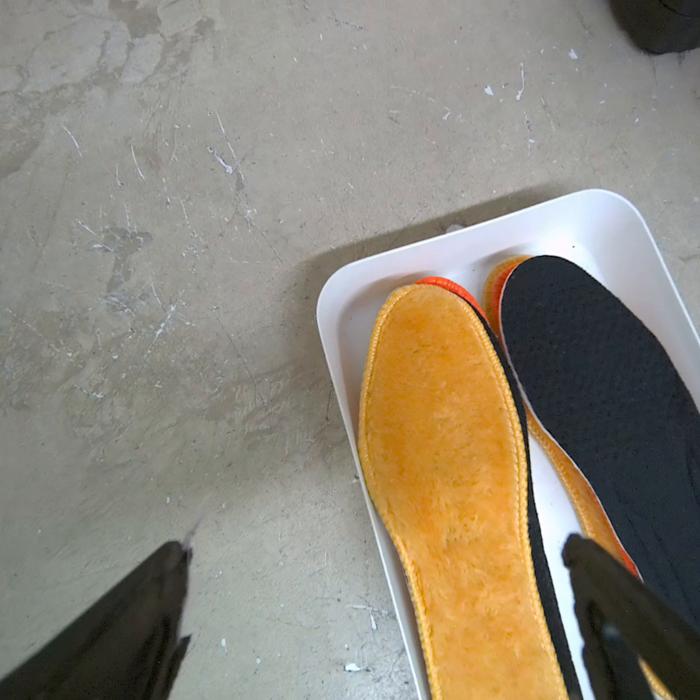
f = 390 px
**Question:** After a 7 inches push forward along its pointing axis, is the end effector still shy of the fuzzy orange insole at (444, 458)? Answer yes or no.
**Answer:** No.

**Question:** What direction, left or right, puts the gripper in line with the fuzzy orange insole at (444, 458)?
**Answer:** Right.

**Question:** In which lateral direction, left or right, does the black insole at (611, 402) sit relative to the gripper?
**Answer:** Right.

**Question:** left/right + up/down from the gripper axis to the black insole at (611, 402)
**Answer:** Right 4.8 inches and down 1.3 inches.

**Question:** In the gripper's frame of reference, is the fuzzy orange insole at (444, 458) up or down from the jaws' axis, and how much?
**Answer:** Down 1.8 inches.

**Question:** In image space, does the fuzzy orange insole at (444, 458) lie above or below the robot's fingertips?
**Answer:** Above.

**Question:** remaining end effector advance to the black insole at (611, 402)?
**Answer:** 4.3 inches.

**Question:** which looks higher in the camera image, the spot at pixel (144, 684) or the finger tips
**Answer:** The finger tips.

